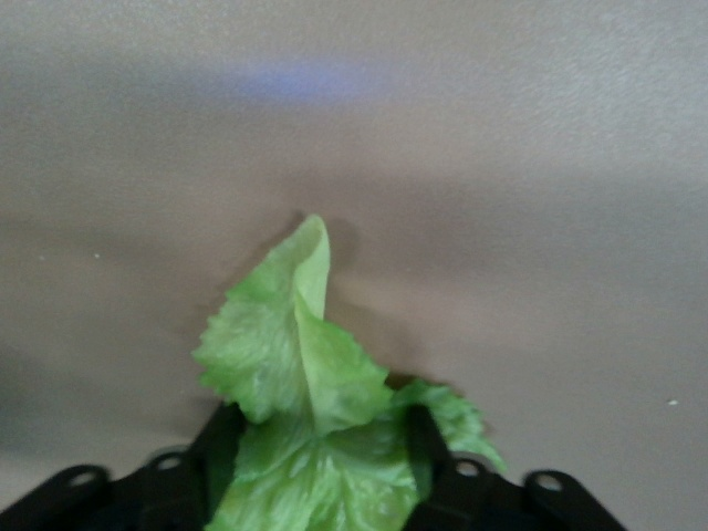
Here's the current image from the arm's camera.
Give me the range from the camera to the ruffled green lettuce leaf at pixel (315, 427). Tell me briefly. Roughly 5.3in from the viewpoint.
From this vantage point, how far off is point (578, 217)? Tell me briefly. 4.8in or so.
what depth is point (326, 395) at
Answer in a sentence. That's 5.1in.
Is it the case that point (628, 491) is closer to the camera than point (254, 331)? Nope
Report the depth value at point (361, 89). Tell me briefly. Depth: 4.4in.
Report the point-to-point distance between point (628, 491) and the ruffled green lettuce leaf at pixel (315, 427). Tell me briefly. Best guess: 5.0in.
